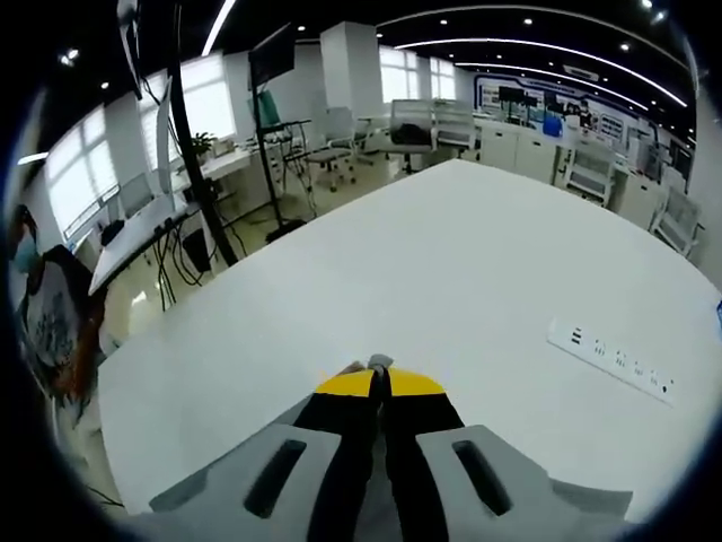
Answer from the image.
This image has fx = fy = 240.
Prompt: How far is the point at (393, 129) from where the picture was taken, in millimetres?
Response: 2196

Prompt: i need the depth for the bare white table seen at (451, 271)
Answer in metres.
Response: 0.324

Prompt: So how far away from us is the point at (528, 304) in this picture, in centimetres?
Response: 26.0

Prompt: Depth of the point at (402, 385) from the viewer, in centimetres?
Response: 9.4

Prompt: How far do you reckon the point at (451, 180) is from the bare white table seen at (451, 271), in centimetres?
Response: 40.1

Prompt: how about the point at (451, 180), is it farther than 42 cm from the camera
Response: Yes.

